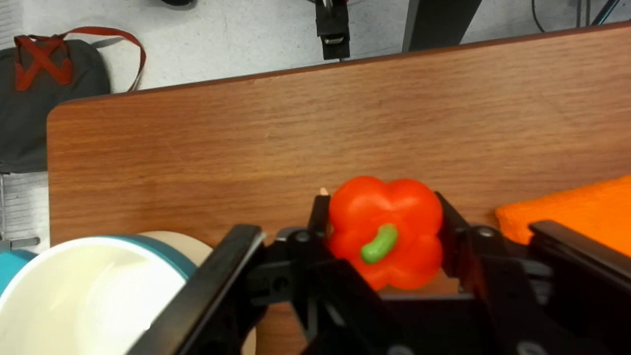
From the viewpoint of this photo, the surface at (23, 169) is 36.5 inches away.
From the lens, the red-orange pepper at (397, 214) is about 5.3 inches away.
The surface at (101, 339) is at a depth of 8.3 inches.
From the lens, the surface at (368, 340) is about 2.9 inches away.
